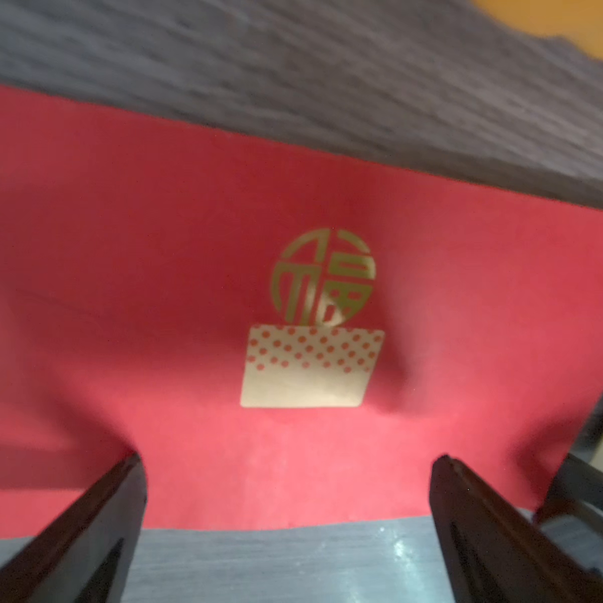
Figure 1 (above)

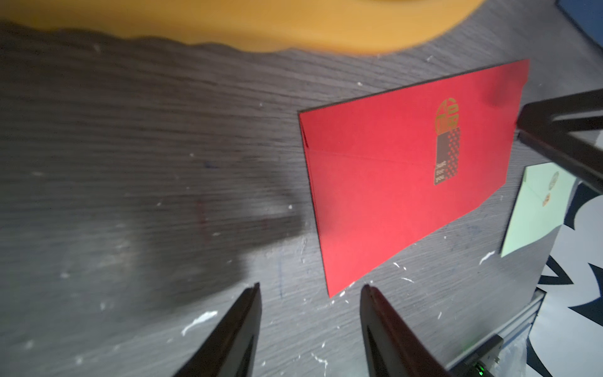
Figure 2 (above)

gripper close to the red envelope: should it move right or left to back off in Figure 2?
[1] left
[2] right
[1]
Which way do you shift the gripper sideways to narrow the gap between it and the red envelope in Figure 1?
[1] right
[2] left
[2]
